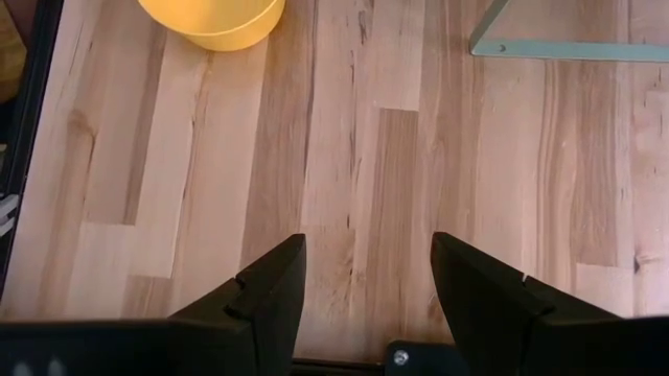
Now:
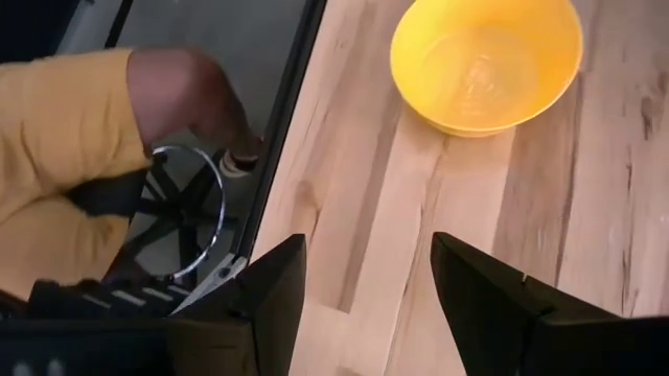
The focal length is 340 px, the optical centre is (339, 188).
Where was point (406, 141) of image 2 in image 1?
[173, 63]
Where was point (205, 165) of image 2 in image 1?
hidden
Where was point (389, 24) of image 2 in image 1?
out of view
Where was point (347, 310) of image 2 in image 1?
[132, 223]
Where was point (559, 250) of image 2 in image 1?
[306, 138]
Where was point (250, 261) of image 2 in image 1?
[23, 197]
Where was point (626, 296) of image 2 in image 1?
[353, 163]
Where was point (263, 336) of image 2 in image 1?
on the gripper
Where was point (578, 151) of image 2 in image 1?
[316, 57]
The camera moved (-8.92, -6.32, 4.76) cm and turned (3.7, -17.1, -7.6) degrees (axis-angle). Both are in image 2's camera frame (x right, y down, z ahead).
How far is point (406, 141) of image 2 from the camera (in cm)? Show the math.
Match in image 1: (173, 63)
Lens distortion: small
With the camera's turn undone = (173, 63) rotated by (-3.7, 17.1, 7.6) degrees = (302, 84)
Shift in x = 302 - 406 = -104 px
Pixels from centre = 302 - 339 = -37 px
Depth = (focal length * move right - pixels from centre * move ahead) / shift = (340 * (-8.92) - (-37) * 4.76) / (-104) = (-3032.8 - (-176.12)) / (-104) = -2856.68 / (-104) = 27.5 cm
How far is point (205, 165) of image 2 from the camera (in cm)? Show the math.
Match in image 1: hidden, so can't triangulate
Estimated depth ≈ 122.2 cm
